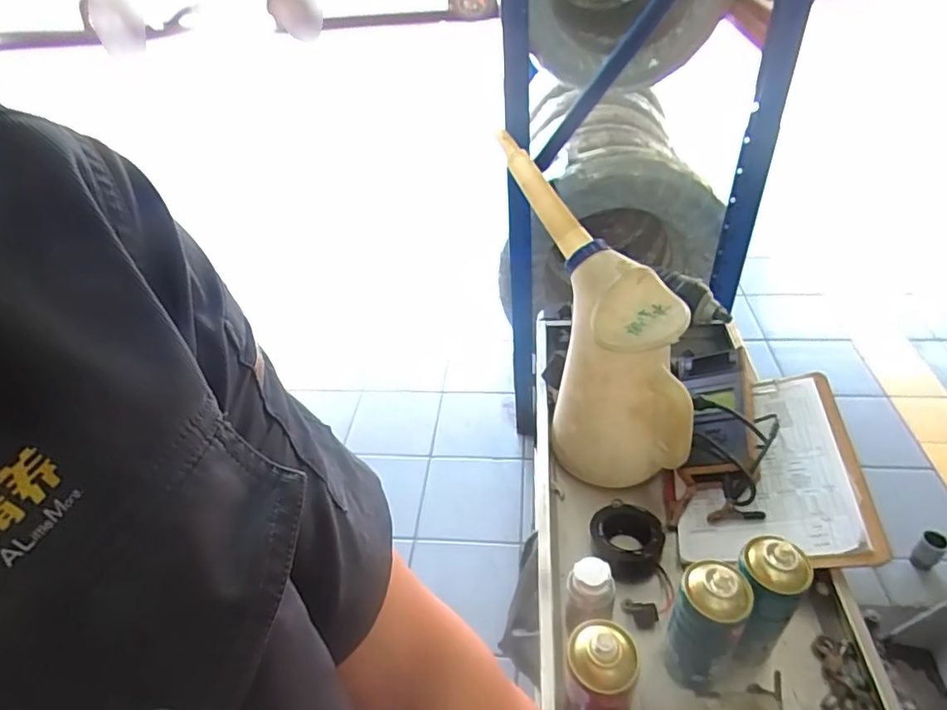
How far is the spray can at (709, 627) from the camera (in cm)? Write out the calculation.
Opposite edges: (727, 563), (683, 687)
Physical size ~ 13.3 cm
Apparent size = sqrt((727 - 683)**2 + (687 - 563)**2) = 132 px
Focal length ~ 570 px
Depth = focal length * physical size / apparent size = 570 * 13.3 / 132 = 57.4 cm
